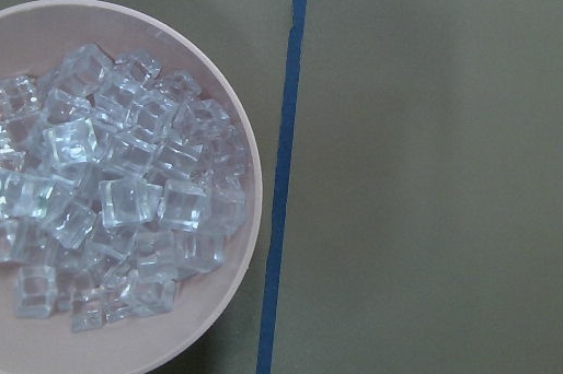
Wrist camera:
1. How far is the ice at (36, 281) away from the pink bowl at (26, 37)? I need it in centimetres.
15 cm
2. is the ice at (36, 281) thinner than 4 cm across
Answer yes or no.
yes
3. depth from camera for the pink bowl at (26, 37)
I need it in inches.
11 in
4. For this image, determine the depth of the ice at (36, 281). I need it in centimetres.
31 cm
